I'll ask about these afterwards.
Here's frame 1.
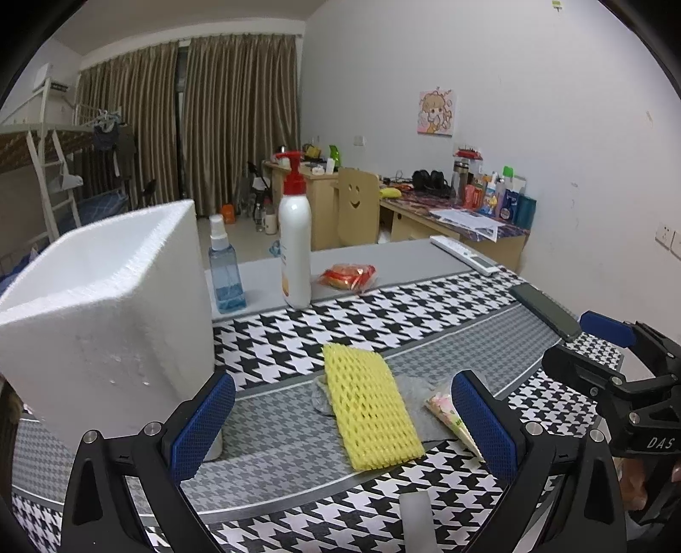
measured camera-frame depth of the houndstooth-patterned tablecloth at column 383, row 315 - 35.0 centimeters
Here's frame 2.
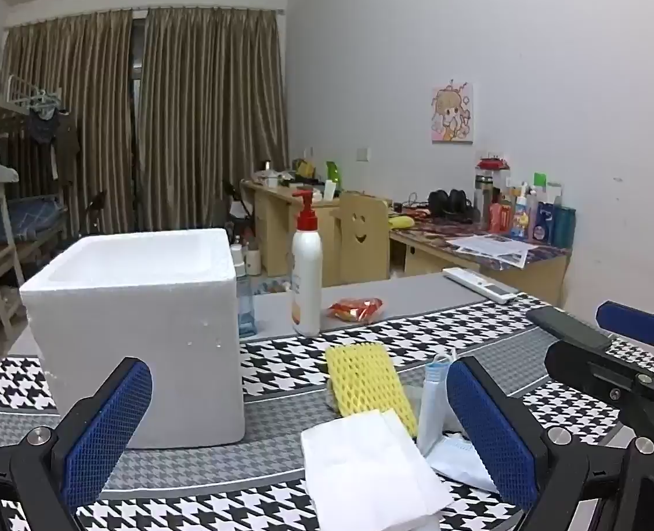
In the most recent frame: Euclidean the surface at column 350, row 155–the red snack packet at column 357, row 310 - 228.1 centimeters
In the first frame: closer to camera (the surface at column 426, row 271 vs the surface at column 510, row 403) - the surface at column 510, row 403
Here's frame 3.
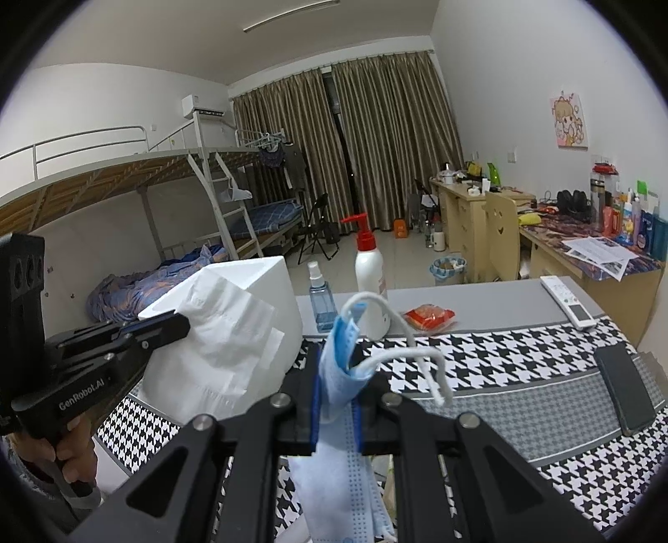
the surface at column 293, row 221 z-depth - 350.7 centimeters
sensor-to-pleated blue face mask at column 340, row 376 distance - 7.8 centimeters
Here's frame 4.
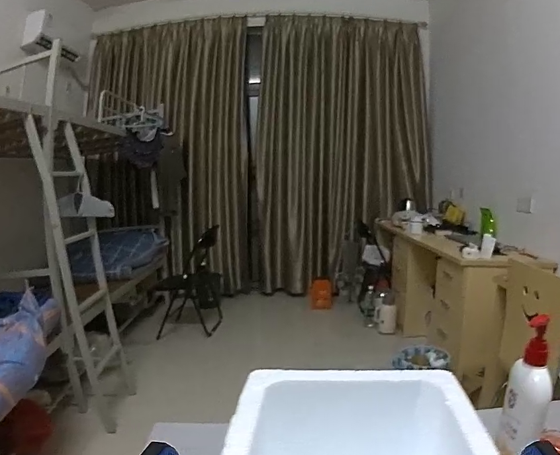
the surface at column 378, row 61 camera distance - 370.4 centimeters
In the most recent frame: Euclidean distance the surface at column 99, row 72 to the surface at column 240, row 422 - 434.7 centimeters
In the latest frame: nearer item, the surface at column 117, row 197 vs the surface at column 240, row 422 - the surface at column 240, row 422
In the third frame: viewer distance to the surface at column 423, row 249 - 280.7 centimeters
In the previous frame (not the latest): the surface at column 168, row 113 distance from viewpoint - 216.5 centimeters
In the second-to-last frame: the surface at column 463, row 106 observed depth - 232.1 centimeters
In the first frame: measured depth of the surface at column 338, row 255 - 50.8 centimeters
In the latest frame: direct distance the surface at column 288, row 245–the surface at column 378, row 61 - 201.2 centimeters
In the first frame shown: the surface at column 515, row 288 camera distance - 41.7 centimeters
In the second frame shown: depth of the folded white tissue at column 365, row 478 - 23.6 centimeters
